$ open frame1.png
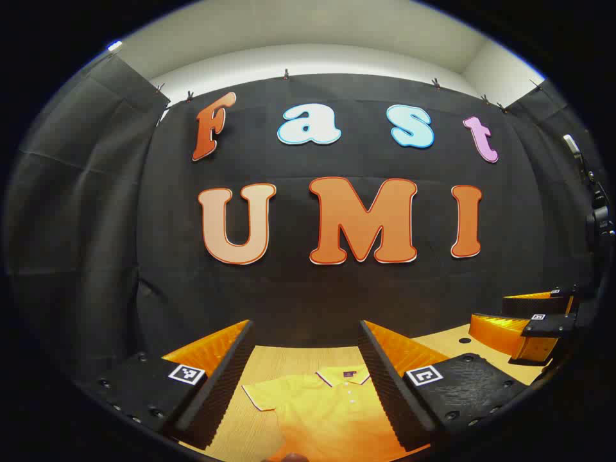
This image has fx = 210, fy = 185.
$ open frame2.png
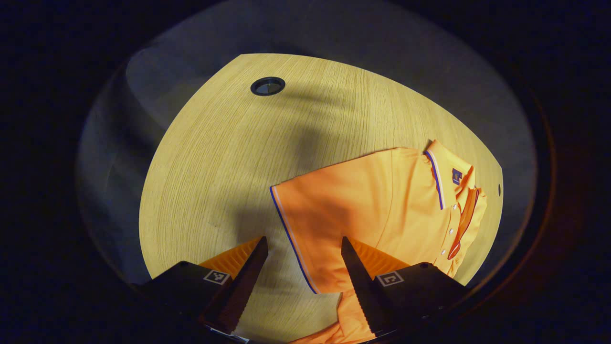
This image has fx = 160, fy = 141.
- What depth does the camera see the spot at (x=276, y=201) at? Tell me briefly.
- Around 15.5 cm.
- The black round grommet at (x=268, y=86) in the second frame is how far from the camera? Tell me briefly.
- Roughly 20.0 cm.
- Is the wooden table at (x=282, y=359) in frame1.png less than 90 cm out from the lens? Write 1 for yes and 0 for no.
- 1
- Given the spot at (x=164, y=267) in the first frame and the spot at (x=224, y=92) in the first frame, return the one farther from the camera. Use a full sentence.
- The more distant is the spot at (x=224, y=92) in the first frame.
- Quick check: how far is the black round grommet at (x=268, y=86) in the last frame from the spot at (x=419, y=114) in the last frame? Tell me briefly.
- About 28.3 cm, straight-line.
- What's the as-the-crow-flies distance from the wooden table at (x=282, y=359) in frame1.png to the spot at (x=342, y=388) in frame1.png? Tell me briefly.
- Best guess: 27.2 cm.
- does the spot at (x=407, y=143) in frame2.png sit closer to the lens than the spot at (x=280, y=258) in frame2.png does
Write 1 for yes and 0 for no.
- 0
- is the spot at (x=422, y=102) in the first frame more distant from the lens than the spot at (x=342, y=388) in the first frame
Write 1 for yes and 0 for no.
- 1
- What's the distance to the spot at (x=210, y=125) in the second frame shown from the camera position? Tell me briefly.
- Estimated at 17.4 cm.
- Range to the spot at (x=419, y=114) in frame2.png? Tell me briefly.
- Somewhere near 21.1 cm.
